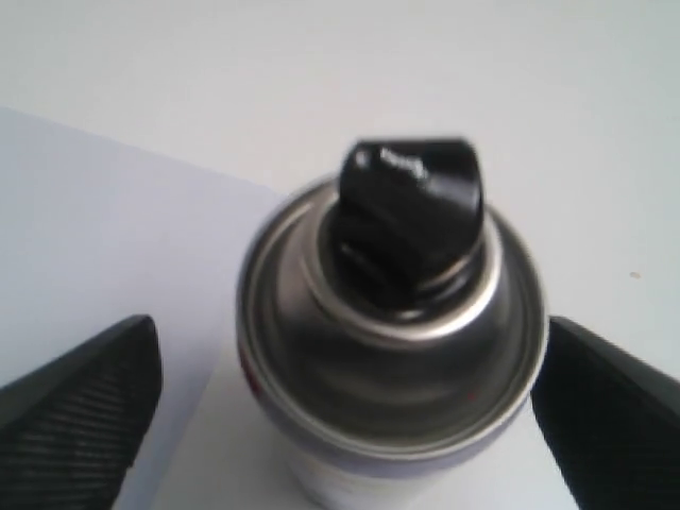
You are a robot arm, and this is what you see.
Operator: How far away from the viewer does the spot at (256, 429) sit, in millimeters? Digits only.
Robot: 212
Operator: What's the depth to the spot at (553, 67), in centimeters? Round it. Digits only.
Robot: 32
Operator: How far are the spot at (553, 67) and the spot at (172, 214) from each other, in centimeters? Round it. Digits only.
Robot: 24
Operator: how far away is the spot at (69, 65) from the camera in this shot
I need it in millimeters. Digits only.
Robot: 313
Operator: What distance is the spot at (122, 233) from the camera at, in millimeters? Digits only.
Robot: 256
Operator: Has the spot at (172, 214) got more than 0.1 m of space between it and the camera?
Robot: Yes
